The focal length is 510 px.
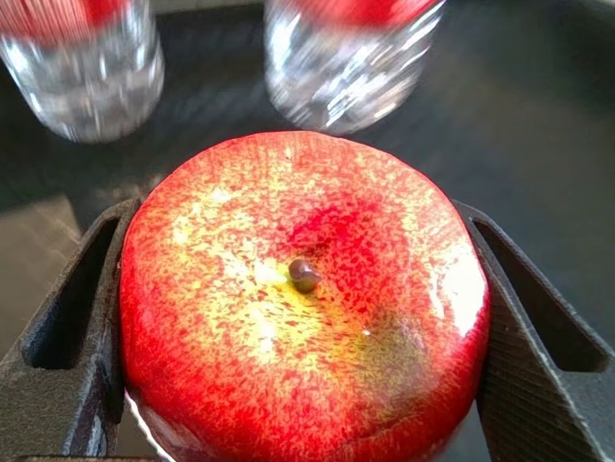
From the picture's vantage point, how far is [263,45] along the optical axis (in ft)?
0.861

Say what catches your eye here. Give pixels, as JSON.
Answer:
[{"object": "dark tray", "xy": [574, 144]}, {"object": "apple", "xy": [304, 318]}]

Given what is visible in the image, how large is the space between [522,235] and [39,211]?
0.207m

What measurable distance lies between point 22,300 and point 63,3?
4.56 inches

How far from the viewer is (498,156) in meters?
0.239

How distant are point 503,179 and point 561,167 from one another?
2.8 centimetres

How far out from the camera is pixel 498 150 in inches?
9.45

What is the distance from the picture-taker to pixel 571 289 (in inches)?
8.34

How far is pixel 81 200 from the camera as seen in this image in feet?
0.714

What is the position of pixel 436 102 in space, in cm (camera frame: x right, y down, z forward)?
(6.0, -6.1, 25.0)

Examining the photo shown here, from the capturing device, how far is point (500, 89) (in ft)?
0.841

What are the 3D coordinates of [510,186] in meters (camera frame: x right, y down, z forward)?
(0.087, -0.019, 0.232)

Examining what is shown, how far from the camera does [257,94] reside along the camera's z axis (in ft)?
0.818

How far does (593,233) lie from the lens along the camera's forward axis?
225mm

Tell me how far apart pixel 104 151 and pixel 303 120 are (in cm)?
9.4
